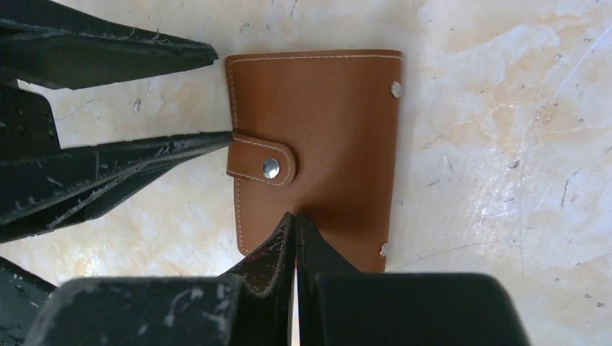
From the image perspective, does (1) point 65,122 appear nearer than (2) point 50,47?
No

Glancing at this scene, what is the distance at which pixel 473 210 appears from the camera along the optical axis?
0.140 m

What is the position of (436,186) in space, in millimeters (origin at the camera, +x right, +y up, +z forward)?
(60, -5, 144)

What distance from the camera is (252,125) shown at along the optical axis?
0.510 feet

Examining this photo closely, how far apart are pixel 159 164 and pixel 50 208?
44mm

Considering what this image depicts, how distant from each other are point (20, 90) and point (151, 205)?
9.2 centimetres

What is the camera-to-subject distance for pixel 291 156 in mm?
147

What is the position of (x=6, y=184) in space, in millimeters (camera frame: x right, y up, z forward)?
(-85, -3, 88)

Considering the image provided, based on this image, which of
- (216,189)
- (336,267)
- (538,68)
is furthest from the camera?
(216,189)

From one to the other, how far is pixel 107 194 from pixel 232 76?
8.1 cm

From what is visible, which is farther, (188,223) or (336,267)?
(188,223)

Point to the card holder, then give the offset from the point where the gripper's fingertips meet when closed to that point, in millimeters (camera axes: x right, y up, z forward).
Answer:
(325, 130), offset (12, 40, -10)

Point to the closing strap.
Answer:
[262, 161]

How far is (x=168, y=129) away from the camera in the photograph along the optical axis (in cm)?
18.7

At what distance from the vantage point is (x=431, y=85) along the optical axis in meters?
0.137

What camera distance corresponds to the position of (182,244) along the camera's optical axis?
20.0 centimetres

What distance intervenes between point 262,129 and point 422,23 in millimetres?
86

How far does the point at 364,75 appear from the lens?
0.129 metres

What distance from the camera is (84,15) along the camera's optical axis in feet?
0.348
